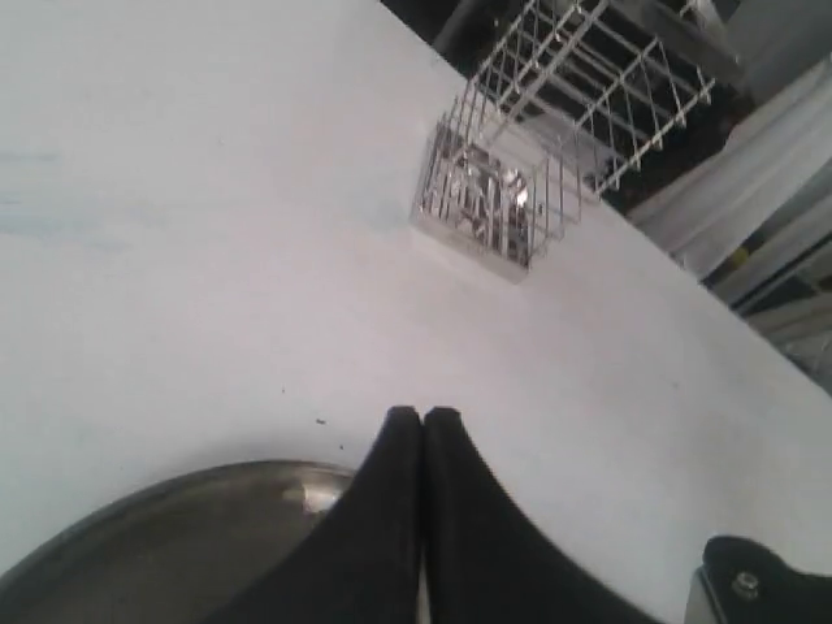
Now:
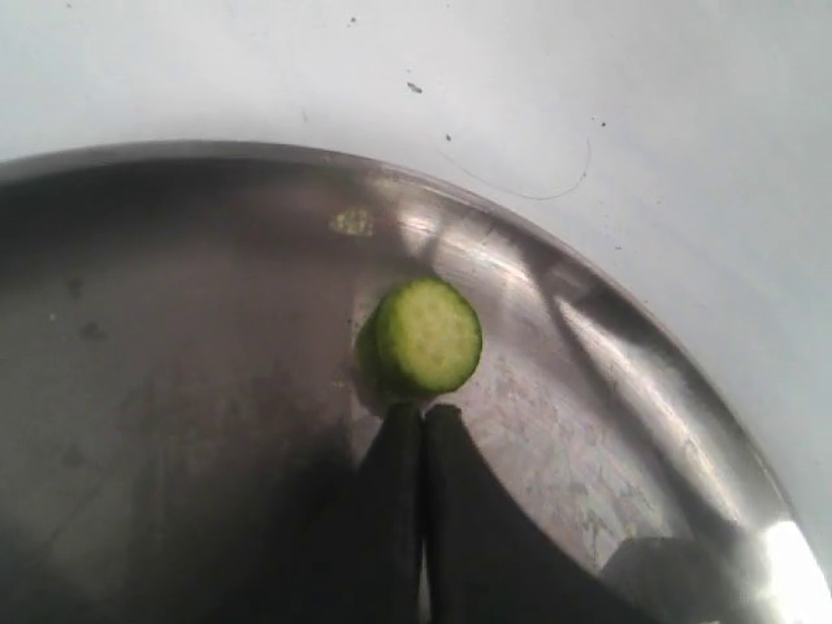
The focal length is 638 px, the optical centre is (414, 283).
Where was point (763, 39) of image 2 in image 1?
[550, 351]
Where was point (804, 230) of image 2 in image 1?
[584, 481]
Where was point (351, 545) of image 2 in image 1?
on the gripper
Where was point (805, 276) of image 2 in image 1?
[585, 513]
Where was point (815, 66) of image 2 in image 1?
[594, 358]
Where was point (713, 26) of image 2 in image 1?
[510, 353]
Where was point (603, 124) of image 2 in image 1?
hidden
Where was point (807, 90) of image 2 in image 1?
[587, 378]
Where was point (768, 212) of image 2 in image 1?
[555, 473]
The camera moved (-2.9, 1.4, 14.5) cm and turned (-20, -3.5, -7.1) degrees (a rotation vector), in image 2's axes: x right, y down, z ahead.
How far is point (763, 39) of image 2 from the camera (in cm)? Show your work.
In image 1: (550, 351)
Lens distortion: small
With the camera's turn undone = (550, 351) rotated by (20, 3.5, 7.1) degrees = (599, 145)
Disparity in x = 599 - 763 = -164 px
Pixels from centre = 599 - 414 = 185 px
Depth = (focal length × move right - pixels from centre × move ahead) / disparity = (638 × (-2.9) - 185 × 14.5) / (-164) = (-1850.2 - 2682.5) / (-164) = -4532.7 / (-164) = 27.6 cm
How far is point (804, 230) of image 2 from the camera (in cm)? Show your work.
In image 1: (584, 481)
Lens distortion: small
With the camera's turn undone = (584, 481) rotated by (20, 3.5, 7.1) degrees = (606, 275)
Disparity in x = 606 - 804 = -198 px
Pixels from centre = 606 - 414 = 192 px
Depth = (focal length × move right - pixels from centre × move ahead) / disparity = (638 × (-2.9) - 192 × 14.5) / (-198) = (-1850.2 - 2784) / (-198) = -4634.2 / (-198) = 23.4 cm
